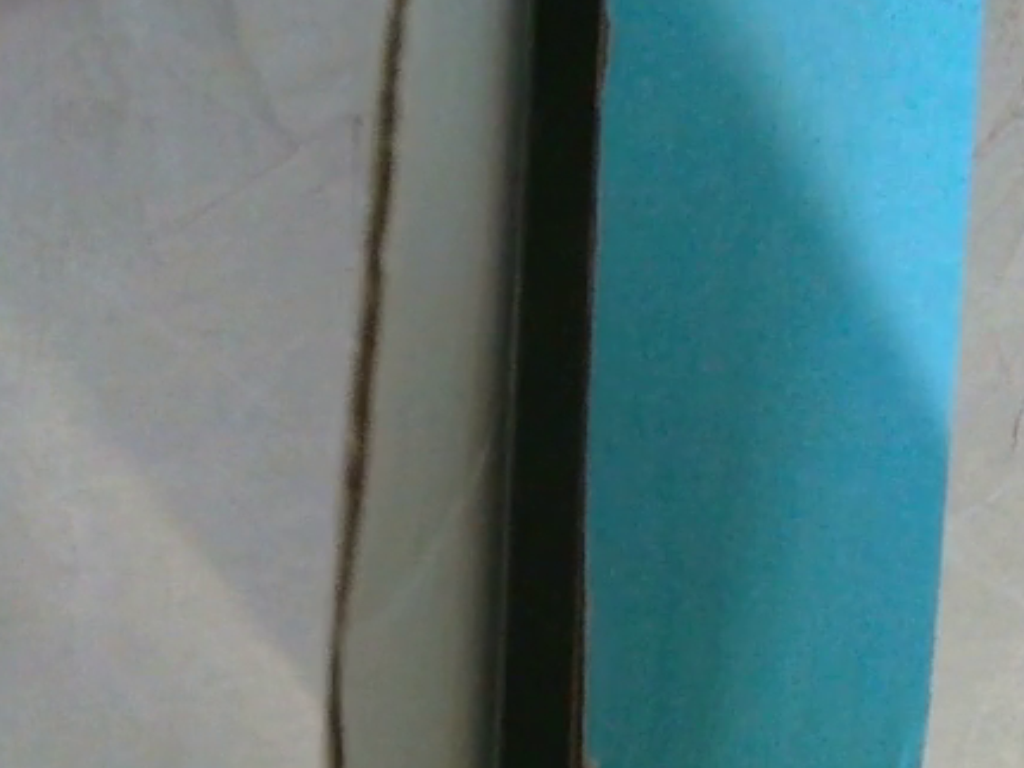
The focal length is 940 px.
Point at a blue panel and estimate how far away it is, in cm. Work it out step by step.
Pixel: (766, 457)
Endpoints: (584, 495), (940, 511)
Apparent size = √((940 - 584)² + (511 - 495)²) = 356 px
Physical size ≈ 2.3 cm
Depth = focal length · physical size / apparent size = 940 · 2.3 / 356 = 6.1 cm
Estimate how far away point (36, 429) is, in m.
0.224
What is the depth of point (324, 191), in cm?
20.2
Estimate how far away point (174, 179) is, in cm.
21.0
